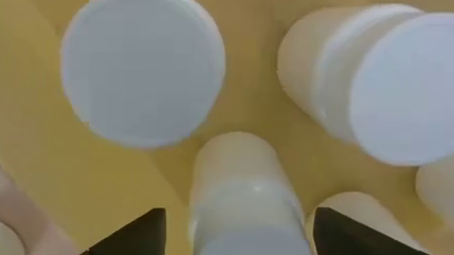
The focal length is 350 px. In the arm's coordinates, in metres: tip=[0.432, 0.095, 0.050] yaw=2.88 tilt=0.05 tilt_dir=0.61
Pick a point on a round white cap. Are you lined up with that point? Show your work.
Round white cap: at (145, 62)
Going straight down, the gripper lands at: (242, 221)
Gap right in the picture: about -0.024 m
Gap up in the picture: about 0.051 m
Picture right, in the arm's axes = (cos(yaw), sin(yaw)) = (cos(2.88), sin(2.88)) = (-0.966, 0.259)
Picture up, in the arm's axes = (-sin(yaw), cos(yaw)) = (-0.259, -0.966)
Move = gap right * picture right + gap up * picture up = -0.024 * (-0.966, 0.259) + 0.051 * (-0.259, -0.966) = (0.010, -0.055) m
New position = tip + move = (0.432, 0.095) + (0.010, -0.055) = (0.442, 0.040) m
Distance to move = sqrt(0.010^2 + (-0.055)^2) = 0.056 m
Lined up (within 0.02 m)? 0.056 >= 0.02, so no
